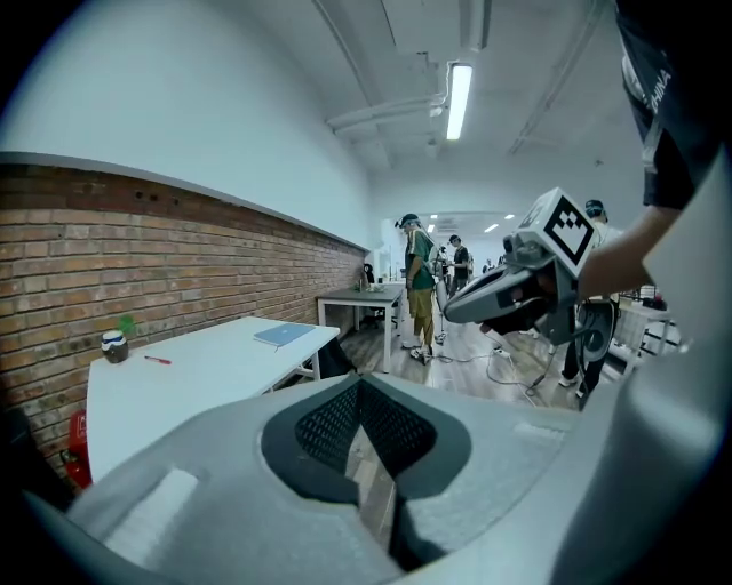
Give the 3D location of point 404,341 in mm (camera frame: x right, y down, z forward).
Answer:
(630, 772, 2456)

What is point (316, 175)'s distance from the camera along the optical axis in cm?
150.5

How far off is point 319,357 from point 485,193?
3816 millimetres

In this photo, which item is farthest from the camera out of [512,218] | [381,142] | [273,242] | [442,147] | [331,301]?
[512,218]

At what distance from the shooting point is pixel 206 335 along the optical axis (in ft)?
1.887

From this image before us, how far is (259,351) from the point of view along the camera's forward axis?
19.22 inches

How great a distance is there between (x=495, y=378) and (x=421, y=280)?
1.252 metres

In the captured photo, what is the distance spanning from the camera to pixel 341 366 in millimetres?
1635

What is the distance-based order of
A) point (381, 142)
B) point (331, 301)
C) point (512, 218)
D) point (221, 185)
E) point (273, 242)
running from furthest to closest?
point (512, 218)
point (381, 142)
point (331, 301)
point (273, 242)
point (221, 185)

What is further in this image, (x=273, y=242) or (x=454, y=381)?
(x=454, y=381)

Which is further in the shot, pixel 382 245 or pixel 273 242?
pixel 382 245

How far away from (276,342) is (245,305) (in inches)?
24.95

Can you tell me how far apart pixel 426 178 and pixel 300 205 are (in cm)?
279.9

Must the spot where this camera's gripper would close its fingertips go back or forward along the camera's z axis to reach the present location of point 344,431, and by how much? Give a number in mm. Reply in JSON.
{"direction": "back", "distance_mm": 24}

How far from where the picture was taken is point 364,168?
9.705ft

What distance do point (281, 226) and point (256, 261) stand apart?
1.288 ft

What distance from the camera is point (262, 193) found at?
0.938 metres

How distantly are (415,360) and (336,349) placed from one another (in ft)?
3.025

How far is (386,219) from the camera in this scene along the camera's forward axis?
3.427 m

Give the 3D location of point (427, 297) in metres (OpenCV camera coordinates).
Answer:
(0.675, 0.089, 1.714)

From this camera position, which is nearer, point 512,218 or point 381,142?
point 381,142

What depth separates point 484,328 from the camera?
20.4 cm

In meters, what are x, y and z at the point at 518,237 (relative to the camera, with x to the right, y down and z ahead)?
(0.189, -0.063, 0.162)

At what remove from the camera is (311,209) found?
4.833ft

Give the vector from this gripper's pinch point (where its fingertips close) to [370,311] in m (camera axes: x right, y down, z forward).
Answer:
(0.161, 0.400, 3.355)

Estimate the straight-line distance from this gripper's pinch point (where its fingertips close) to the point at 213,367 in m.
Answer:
0.505

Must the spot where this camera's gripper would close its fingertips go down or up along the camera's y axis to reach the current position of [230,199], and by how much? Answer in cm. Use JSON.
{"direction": "up", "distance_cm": 56.3}
